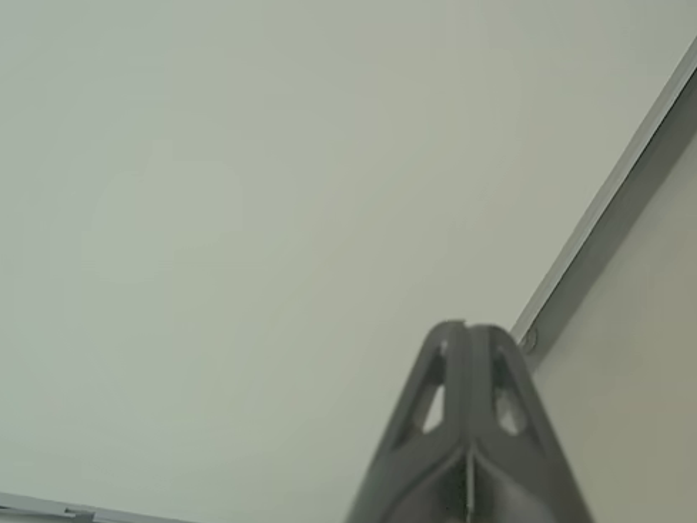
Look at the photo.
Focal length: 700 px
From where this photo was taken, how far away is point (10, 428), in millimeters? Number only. 862
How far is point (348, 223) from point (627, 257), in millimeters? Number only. 332
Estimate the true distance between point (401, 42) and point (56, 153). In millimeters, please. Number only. 336
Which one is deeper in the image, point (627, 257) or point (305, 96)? point (627, 257)
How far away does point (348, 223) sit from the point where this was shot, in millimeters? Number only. 754
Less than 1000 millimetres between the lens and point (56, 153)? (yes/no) yes
